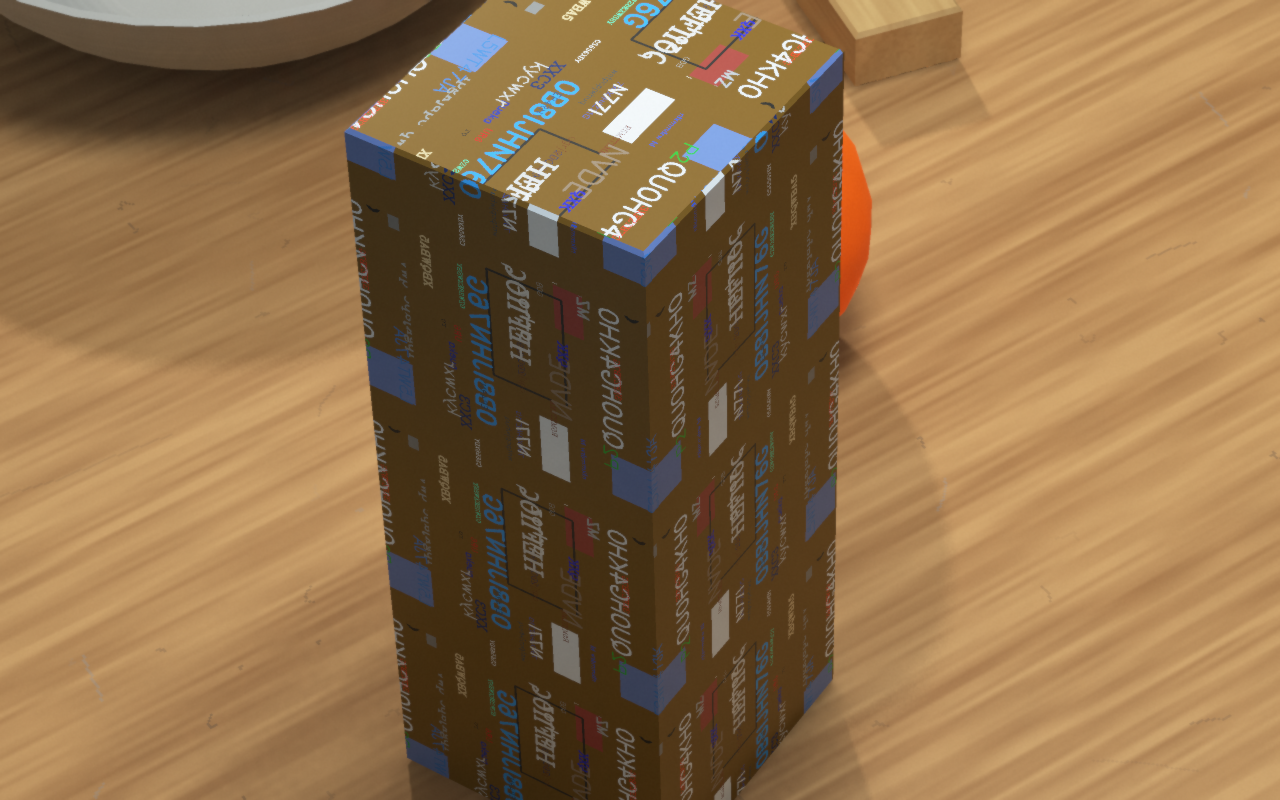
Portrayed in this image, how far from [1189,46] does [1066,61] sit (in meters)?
0.034

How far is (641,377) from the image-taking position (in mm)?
717

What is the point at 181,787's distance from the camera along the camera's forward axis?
845 millimetres

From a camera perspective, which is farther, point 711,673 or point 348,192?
point 348,192

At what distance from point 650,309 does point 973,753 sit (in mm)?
185

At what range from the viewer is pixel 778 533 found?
2.629ft

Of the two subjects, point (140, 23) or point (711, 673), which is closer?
point (711, 673)

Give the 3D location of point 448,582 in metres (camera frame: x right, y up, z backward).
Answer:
(-0.040, -0.038, -0.797)

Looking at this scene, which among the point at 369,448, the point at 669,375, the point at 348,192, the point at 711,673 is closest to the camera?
the point at 669,375

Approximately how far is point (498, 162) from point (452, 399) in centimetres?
6.2

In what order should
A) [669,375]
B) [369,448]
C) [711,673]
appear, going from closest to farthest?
[669,375], [711,673], [369,448]

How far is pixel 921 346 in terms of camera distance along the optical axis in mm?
942

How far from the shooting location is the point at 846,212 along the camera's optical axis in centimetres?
90.0

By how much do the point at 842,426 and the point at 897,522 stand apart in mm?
35

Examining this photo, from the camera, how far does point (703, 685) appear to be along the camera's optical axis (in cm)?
79.7

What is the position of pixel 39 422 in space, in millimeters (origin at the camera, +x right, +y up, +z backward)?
(-147, -5, -930)

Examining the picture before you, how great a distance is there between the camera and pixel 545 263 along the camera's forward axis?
0.712 metres

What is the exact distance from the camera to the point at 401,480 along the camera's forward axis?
30.84 inches

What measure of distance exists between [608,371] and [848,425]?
20.9cm

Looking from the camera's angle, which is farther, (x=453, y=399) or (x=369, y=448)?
(x=369, y=448)

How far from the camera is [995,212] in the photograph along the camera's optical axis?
977 mm

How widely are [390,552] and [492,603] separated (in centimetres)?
2.6

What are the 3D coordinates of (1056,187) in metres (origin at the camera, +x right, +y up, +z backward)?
(0.108, 0.055, -0.984)
